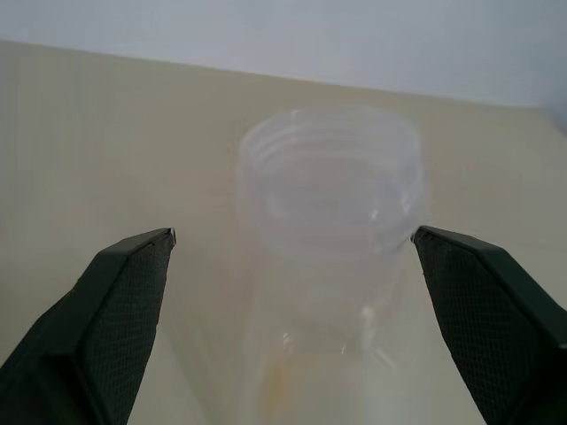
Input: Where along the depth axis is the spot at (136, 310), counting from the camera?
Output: 0.075 metres.
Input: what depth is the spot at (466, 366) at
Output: 0.073 metres.
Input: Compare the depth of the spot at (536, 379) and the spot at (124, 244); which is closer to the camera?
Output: The spot at (536, 379).
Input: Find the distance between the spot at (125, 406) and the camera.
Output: 0.067 metres.
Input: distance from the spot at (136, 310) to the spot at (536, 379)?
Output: 0.075 metres.
